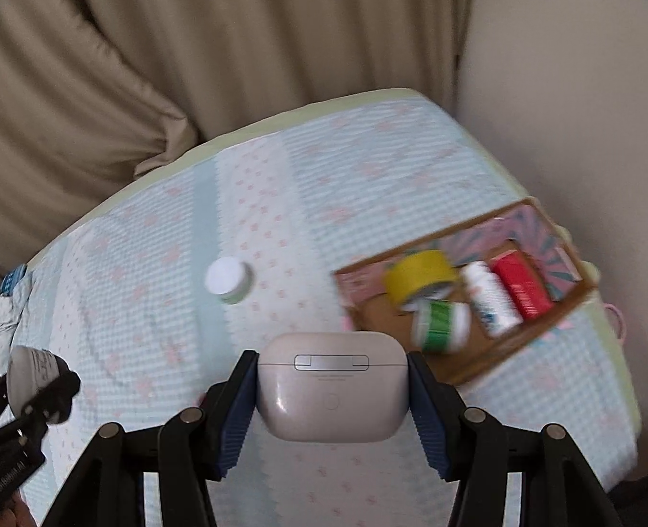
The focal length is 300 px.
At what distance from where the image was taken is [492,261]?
1.289ft

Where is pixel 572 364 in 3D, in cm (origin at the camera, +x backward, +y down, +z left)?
(-28.5, 13.7, -35.4)

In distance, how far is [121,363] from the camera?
433 millimetres

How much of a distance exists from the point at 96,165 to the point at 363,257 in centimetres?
89.3

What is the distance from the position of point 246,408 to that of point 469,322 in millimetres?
356

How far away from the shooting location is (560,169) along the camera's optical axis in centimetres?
48.5

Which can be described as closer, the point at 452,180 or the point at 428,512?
the point at 428,512

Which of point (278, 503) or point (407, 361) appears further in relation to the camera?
point (278, 503)

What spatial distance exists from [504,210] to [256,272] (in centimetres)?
39.3

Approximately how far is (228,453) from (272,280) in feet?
1.335

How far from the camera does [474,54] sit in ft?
1.915

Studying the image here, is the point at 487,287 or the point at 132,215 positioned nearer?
the point at 487,287

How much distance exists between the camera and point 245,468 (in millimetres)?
317

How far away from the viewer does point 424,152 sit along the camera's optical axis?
0.543m

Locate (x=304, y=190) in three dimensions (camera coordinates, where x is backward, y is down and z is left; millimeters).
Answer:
(-550, -140, 37)

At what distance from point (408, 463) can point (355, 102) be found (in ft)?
2.567

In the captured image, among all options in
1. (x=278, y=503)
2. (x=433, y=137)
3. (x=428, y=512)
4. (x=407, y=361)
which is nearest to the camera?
(x=407, y=361)

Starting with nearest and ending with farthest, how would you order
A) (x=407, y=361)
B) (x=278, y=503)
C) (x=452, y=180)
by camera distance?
1. (x=407, y=361)
2. (x=278, y=503)
3. (x=452, y=180)

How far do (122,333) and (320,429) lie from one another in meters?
0.550

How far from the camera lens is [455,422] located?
0.216ft

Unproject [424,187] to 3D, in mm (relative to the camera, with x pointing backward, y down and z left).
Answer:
(-497, -140, -180)

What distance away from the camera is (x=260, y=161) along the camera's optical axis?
622 mm

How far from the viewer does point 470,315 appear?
1.197ft
